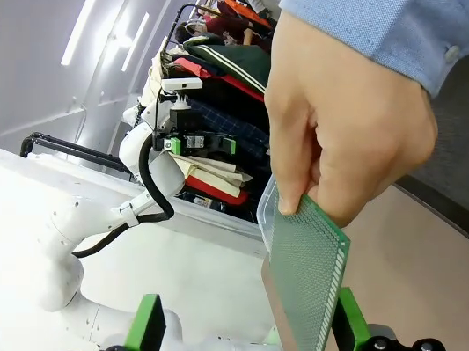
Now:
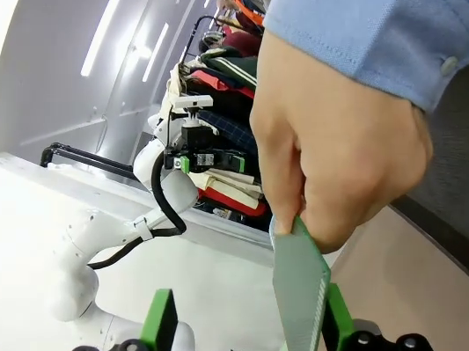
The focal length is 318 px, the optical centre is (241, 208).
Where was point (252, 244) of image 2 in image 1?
[235, 233]
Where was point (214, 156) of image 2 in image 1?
[204, 138]
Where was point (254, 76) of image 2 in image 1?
[237, 63]
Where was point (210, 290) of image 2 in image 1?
[193, 279]
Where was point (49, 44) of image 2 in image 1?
[30, 32]
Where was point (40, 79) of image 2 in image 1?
[21, 68]
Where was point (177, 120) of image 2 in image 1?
[165, 102]
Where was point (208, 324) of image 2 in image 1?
[191, 313]
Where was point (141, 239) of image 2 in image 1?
[126, 226]
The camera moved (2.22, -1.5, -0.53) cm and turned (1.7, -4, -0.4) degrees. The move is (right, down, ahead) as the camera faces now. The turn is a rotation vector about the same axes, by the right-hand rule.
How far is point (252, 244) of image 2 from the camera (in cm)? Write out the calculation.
Match in image 1: (235, 233)
Lens distortion: small
Without the rotation = (235, 233) rotated by (-1.7, 4, 0.4) degrees = (257, 243)
Parallax in x = 257 - 252 = 5 px, too small to triangulate
Estimated depth: about 208.6 cm
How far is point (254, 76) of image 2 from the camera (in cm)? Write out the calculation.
Match in image 1: (237, 63)
Lens distortion: too large to triangulate
Estimated depth: about 148.0 cm
